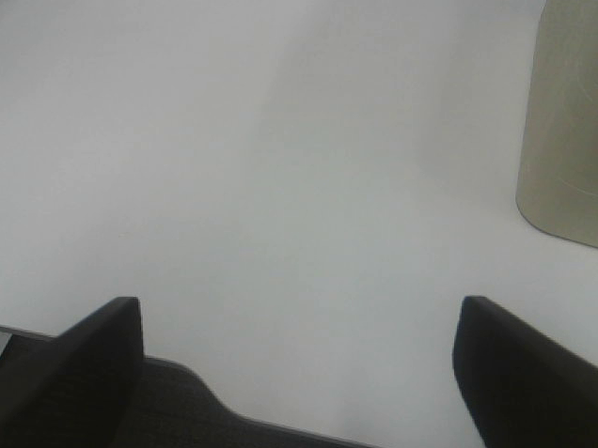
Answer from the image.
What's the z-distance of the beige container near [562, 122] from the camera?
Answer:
0.332m
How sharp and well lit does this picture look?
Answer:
The picture is rather soft and low in contrast, with dull, fairly even lighting.
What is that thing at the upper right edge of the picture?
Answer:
It's a plain beige or khaki object with a rounded lower corner, perhaps a container, and only part of it is in view.
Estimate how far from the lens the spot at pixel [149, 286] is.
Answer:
0.360m
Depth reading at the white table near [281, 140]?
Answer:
0.437m
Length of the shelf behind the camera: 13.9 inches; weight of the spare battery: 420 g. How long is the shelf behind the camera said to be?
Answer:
The shelf behind the camera is said to be 13.9 inches long.
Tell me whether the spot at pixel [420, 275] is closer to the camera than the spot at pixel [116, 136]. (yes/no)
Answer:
yes
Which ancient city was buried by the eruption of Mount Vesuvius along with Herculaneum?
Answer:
Pompeii
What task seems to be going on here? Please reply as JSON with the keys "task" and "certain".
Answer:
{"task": "unclear; the gripper is open above a mostly empty surface", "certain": false}
